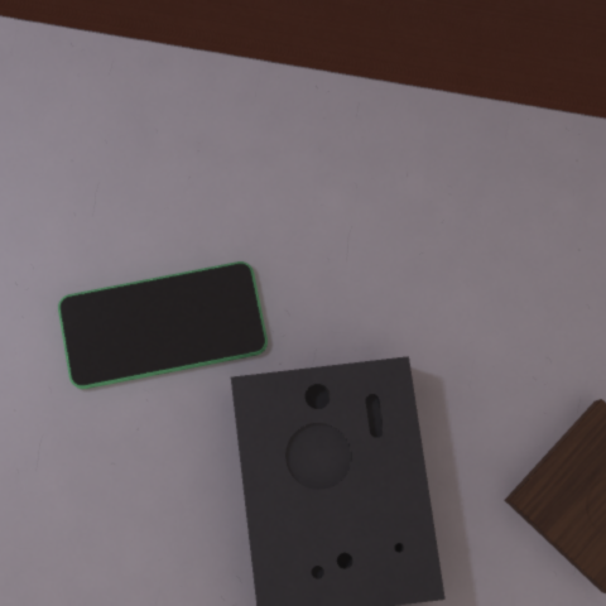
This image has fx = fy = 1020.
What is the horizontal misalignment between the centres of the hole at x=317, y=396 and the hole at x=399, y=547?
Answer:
About 0.12 metres.
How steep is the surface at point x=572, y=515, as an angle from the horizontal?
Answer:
About 0°.
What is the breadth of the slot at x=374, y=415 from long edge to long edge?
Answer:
About 0.01 metres.
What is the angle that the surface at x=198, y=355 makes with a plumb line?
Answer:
About 90°.
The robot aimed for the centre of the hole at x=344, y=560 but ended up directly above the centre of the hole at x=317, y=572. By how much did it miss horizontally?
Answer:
About 0.02 metres.
